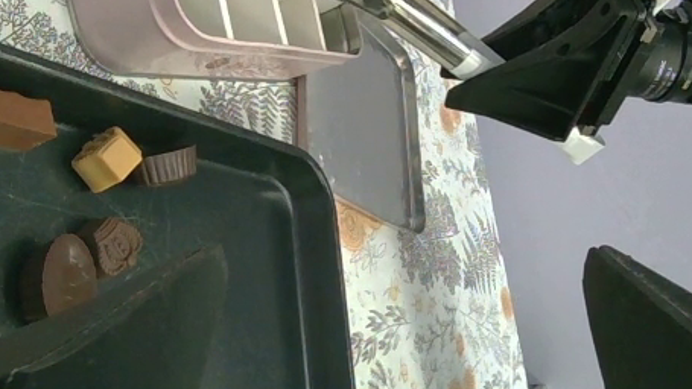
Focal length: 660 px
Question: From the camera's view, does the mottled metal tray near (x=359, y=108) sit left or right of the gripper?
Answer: left

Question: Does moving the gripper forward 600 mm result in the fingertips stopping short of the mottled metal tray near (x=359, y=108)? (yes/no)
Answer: no

